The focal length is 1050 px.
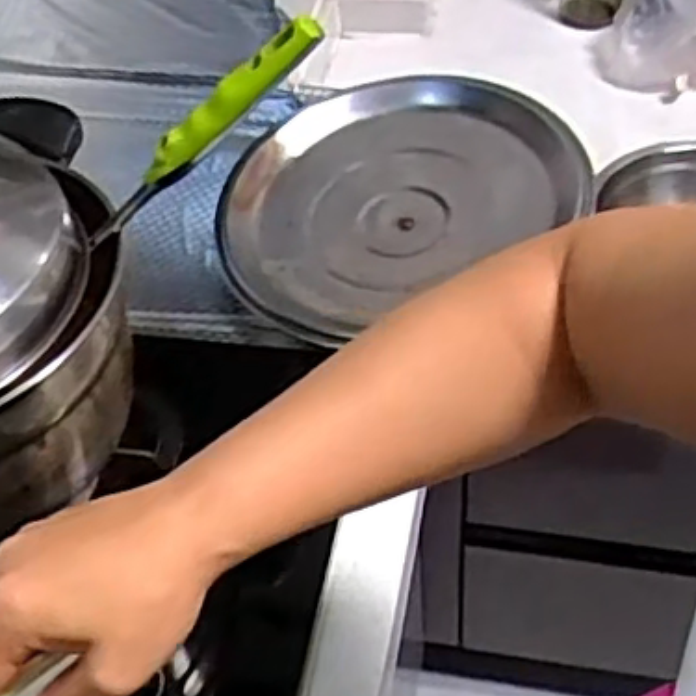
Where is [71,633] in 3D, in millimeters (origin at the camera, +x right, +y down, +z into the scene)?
(-110, 114, 421)

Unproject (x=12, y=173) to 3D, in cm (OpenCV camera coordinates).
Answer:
(-24.8, -12.9, 78.5)

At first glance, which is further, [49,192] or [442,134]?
[442,134]

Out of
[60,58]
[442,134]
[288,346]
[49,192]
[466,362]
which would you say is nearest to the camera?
[466,362]

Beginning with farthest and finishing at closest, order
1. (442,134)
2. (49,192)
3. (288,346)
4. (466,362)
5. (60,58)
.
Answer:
1. (60,58)
2. (442,134)
3. (288,346)
4. (49,192)
5. (466,362)

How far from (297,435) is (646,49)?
0.947 m

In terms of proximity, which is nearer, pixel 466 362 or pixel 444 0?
pixel 466 362

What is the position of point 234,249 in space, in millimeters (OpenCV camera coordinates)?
(-115, -100, 1076)

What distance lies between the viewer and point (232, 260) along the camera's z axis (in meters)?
1.065

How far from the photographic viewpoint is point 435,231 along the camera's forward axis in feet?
3.626

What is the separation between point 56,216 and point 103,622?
0.432 m

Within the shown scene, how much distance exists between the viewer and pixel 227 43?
4.352 ft

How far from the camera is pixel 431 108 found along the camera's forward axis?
119.4 centimetres

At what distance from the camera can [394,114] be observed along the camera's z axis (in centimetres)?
120.8

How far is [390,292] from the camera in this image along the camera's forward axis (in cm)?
106.0

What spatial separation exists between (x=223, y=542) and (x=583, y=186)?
733 mm

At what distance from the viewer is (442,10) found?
144.7cm

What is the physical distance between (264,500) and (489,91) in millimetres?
833

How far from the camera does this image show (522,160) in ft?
3.606

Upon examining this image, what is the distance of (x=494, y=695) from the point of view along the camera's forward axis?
67.90 inches

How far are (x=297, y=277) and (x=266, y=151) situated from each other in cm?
20.1

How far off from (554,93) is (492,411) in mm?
936

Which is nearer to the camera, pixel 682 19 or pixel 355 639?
pixel 355 639
